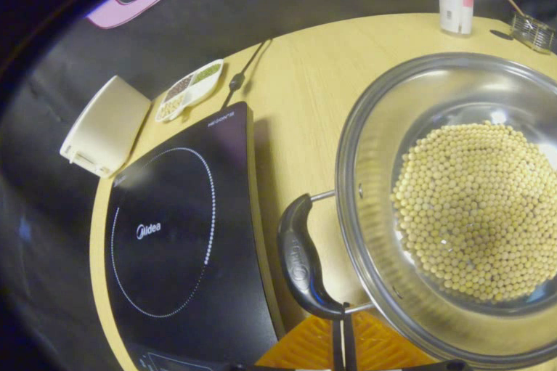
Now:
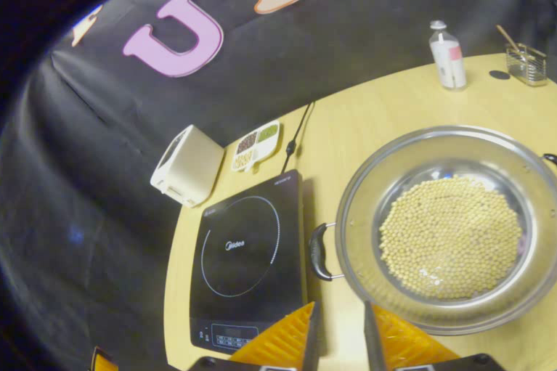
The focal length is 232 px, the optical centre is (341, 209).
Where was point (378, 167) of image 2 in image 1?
[395, 91]
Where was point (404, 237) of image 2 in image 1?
[434, 209]
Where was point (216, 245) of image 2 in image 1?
[124, 232]
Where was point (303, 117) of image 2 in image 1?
[256, 51]
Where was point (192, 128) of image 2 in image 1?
[114, 79]
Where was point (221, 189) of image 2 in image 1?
[140, 149]
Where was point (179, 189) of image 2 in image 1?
[89, 155]
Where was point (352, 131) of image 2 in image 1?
[326, 64]
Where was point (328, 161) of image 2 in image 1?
[293, 99]
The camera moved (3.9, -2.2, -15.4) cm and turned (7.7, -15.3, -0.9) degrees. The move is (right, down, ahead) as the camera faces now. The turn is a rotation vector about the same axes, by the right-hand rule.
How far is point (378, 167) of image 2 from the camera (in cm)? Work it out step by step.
Same point in image 1: (395, 91)
Lens distortion: too large to triangulate
Depth: about 31.5 cm
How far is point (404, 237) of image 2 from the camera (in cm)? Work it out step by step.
Same point in image 1: (434, 209)
Lens distortion: small
Corrected for the turn = (434, 209) rotated by (-7.7, 15.3, 0.9) degrees = (518, 245)
Disparity in x = 518 - 404 = 114 px
Pixels from centre = 518 - 341 = 177 px
Depth = (focal length * move right - pixels from centre * move ahead) / disparity = (232 * 3.9 - 177 * (-15.4)) / 114 = (904.8 - (-2725.8)) / 114 = 3630.6 / 114 = 31.8 cm
